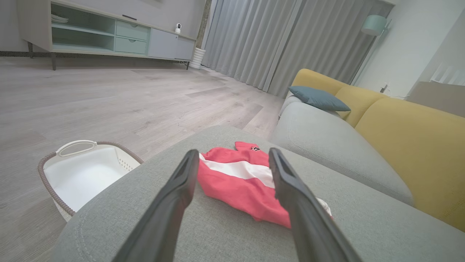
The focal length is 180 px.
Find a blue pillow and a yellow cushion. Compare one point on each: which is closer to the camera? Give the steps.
Blue pillow: pixel (318, 98), depth ≈ 167.6 cm
Yellow cushion: pixel (412, 132), depth ≈ 86.9 cm
Compare the depths: 86.9 < 167.6
Closer: yellow cushion
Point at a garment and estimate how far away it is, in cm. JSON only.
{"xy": [234, 177], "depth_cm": 28.3}
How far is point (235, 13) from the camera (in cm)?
345.9
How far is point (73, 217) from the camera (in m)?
0.22
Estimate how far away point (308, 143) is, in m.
0.72
